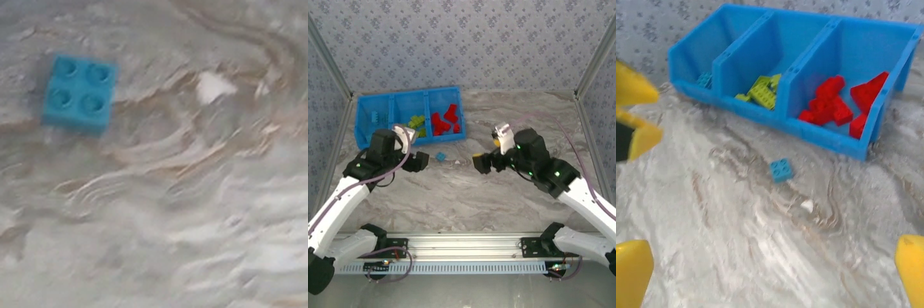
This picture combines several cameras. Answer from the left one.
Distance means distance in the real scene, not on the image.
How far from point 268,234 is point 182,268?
4.8 centimetres

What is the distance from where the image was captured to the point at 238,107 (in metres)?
0.332

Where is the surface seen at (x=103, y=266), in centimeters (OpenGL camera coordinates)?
(-2.4, -5.3, -29.3)

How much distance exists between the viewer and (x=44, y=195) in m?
0.296

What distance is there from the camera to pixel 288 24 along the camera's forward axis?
354 millimetres

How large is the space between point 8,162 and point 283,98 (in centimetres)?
15.2

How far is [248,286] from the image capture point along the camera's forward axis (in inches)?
12.10

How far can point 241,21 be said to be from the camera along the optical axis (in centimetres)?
34.8

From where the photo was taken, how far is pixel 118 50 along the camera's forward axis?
32.6 cm

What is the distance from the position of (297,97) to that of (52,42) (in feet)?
0.448

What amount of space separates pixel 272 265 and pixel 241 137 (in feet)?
0.214

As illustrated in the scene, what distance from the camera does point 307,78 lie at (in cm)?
34.7

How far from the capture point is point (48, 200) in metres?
0.296

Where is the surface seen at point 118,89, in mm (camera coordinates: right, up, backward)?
(-19, 34, -320)

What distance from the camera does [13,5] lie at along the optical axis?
12.55 inches

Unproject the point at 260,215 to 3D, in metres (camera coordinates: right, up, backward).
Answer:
(0.052, -0.030, -0.319)

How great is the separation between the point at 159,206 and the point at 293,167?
0.247 ft

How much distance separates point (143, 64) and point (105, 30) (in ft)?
0.093
